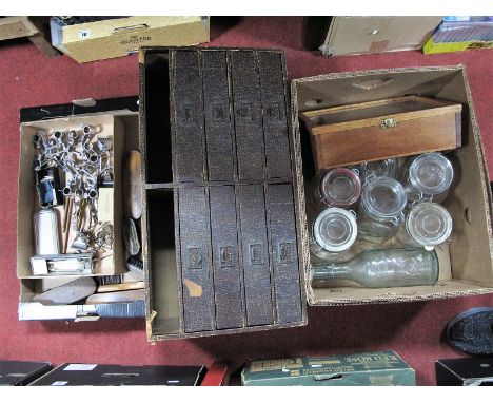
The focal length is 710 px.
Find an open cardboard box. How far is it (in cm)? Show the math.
Location: (114, 264)
Endpoints: (59, 317), (84, 101)
Span in the image = sqrt((84 - 59)^2 + (317 - 101)^2) = 217 px
True span: about 59.3 cm
Depth = focal length * true span / span in the image = 710 * 59.3 / 217 = 194.0 cm
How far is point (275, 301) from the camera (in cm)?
157.1
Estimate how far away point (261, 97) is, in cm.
161.6
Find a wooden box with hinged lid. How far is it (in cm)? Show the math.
Location: (382, 129)
Endpoints: (311, 137), (460, 120)
Span in the image = sqrt((460 - 311)^2 + (137 - 120)^2) = 150 px
True span: about 36.0 cm
Depth = focal length * true span / span in the image = 710 * 36.0 / 150 = 170.4 cm
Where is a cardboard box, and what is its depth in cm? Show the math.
Location: (219, 193)
Endpoints: (209, 48), (225, 332)
Span in the image = sqrt((225 - 209)^2 + (332 - 48)^2) = 284 px
True span: about 63.4 cm
Depth = focal length * true span / span in the image = 710 * 63.4 / 284 = 158.5 cm
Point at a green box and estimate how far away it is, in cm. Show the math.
Location: (330, 370)
Endpoints: (241, 372), (412, 370)
Span in the image = sqrt((412 - 241)^2 + (372 - 370)^2) = 171 px
True span: about 42.3 cm
Depth = focal length * true span / span in the image = 710 * 42.3 / 171 = 175.6 cm
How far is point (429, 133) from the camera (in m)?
1.708
